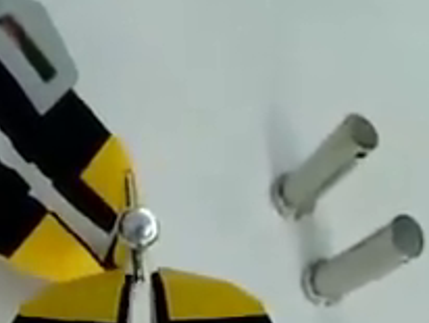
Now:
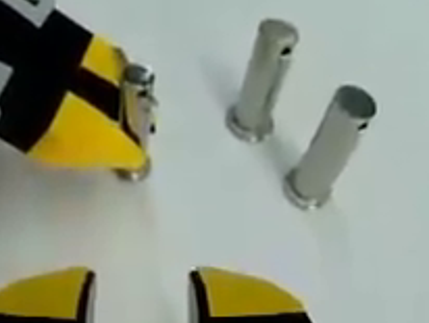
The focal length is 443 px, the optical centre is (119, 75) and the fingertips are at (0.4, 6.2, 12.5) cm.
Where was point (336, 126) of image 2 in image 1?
[380, 249]
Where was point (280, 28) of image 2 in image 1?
[364, 130]
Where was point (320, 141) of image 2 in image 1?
[358, 252]
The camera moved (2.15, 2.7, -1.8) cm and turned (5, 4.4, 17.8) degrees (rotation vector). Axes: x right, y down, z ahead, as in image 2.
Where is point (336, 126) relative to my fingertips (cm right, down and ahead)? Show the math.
In image 1: (380, 249)
Lens distortion: too large to triangulate
Depth ≈ 16.0 cm
Right of the camera ≈ 8.6 cm
Down from the camera ≈ 2.0 cm
From the fingertips = (right, down, depth) - fingertips = (8.6, 2.0, 16.0) - (0.4, 6.2, 12.5) = (8.2, -4.2, 3.5) cm
Between the fingers? no
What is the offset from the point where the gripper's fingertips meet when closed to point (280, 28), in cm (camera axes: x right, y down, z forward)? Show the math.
In image 1: (364, 130)
Lens distortion: large, but it mostly cancels out here
Corrected for the turn = (364, 130) rotated by (-5, -4.4, -17.8) degrees = (334, 96)
Disparity in y = 96 - 28 = 68 px
Pixels from centre = 96 - 75 = 21 px
Depth = (focal length * move down - pixels from centre * move ahead) / disparity = (443 * 2.7 - 21 * (-1.8)) / 68 = (1196.1 - (-37.8)) / 68 = 1233.9 / 68 = 18.1 cm
Right of the camera ≈ 7.0 cm
Down from the camera ≈ -2.0 cm
From the fingertips = (right, down, depth) - fingertips = (7.0, -2.0, 18.1) - (0.4, 6.2, 12.5) = (6.6, -8.2, 5.6) cm
Between the fingers? no
